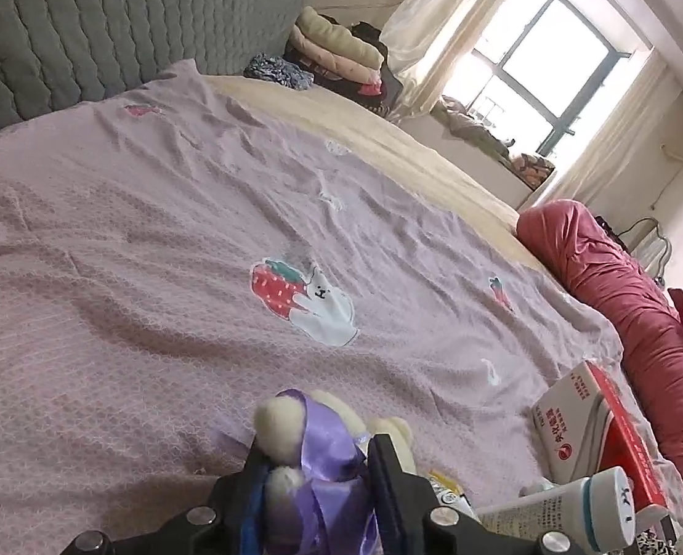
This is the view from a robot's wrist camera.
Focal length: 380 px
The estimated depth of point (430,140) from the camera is 281.9 centimeters.
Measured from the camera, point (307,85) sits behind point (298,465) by 123.2 centimeters.
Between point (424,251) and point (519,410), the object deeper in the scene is point (424,251).
